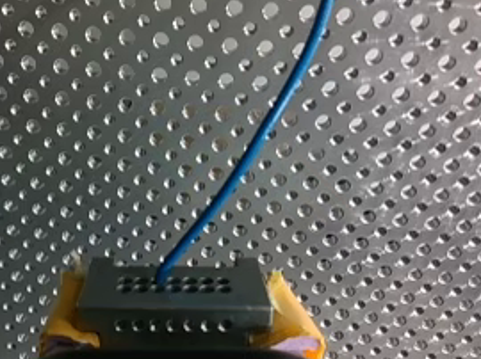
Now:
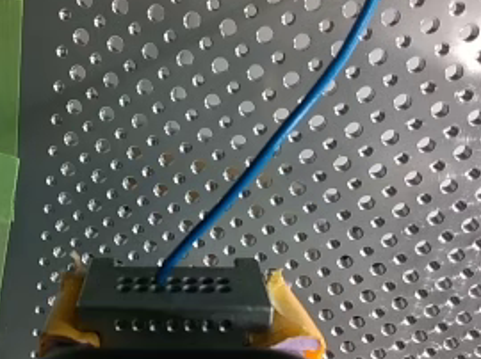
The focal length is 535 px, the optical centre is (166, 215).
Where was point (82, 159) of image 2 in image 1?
[14, 111]
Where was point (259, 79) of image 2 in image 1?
[167, 9]
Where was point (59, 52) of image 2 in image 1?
out of view
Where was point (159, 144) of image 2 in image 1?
[84, 88]
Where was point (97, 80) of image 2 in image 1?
[14, 31]
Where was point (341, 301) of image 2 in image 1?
[281, 219]
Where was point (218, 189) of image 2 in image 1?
[147, 125]
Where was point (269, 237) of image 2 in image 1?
[204, 165]
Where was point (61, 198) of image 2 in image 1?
[2, 153]
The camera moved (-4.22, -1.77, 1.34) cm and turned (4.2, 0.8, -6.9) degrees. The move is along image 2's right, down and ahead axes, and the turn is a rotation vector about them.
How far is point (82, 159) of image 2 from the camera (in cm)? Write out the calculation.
Match in image 1: (14, 111)
Lens distortion: small
Without the rotation = (14, 111) rotated by (-4.2, -0.8, 6.9) degrees = (19, 133)
Disparity in x = 19 − 82 = -63 px
Pixels from centre = 19 − 166 = -147 px
Depth = (focal length × move right − pixels from centre × move ahead) / disparity = (535 × (-4.22) − (-147) × 1.34) / (-63) = (-2257.7 − (-196.98)) / (-63) = -2060.72 / (-63) = 32.7 cm
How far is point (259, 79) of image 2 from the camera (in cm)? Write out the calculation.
Match in image 1: (167, 9)
Lens distortion: small
Without the rotation = (167, 9) rotated by (-4.2, -0.8, 6.9) degrees = (181, 54)
Disparity in x = 181 − 259 = -78 px
Pixels from centre = 181 − 166 = 15 px
Depth = (focal length × move right − pixels from centre × move ahead) / disparity = (535 × (-4.22) − 15 × 1.34) / (-78) = (-2257.7 − 20.1) / (-78) = -2277.8 / (-78) = 29.2 cm
